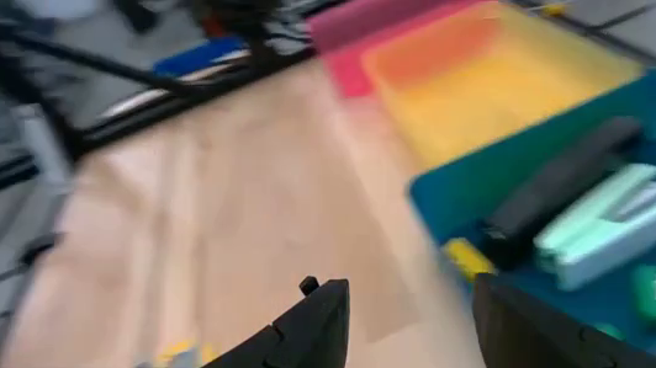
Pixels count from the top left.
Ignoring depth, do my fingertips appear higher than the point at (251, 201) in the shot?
No.
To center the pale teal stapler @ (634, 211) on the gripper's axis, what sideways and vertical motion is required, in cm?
Right 18.3 centimeters, down 3.9 centimeters.
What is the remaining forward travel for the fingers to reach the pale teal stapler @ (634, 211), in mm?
181 millimeters.
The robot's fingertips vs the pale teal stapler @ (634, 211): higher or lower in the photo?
Lower.
